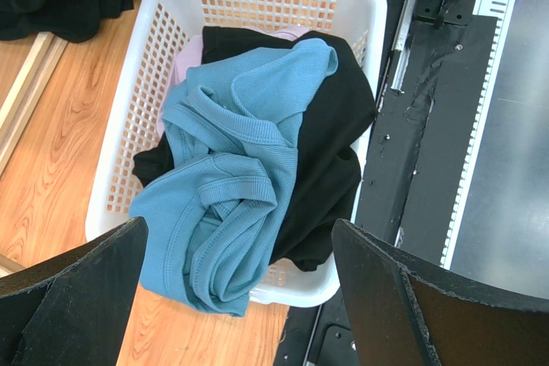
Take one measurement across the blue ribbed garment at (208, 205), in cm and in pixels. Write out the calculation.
Actual size ≈ 25.3 cm
Endpoints: (176, 300), (263, 48)
Size in the image = sqrt((263 - 176)^2 + (300 - 48)^2) = 267 px
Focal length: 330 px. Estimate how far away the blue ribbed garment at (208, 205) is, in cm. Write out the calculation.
Distance = focal length * actual size / size in the image = 330 * 25.3 / 267 = 31.3 cm
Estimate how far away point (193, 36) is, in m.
0.407
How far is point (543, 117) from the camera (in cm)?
40.5
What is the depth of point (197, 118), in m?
0.305
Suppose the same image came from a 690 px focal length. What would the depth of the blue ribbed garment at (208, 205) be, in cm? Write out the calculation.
Distance = focal length * actual size / size in the image = 690 * 25.3 / 267 = 65.4 cm
